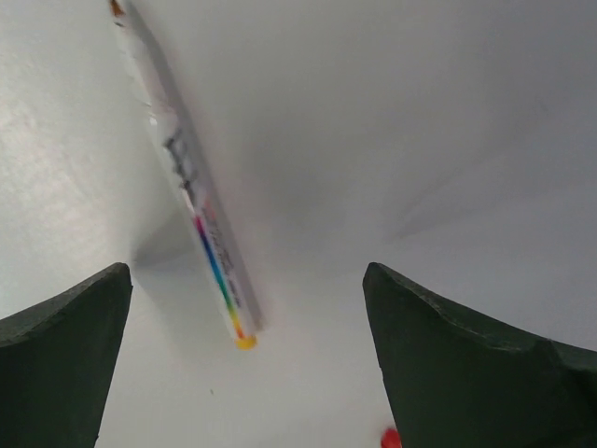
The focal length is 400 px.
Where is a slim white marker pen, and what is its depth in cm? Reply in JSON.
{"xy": [171, 139], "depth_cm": 13.9}
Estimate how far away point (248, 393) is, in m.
0.189
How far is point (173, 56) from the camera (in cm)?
12.8
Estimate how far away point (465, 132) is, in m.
0.147
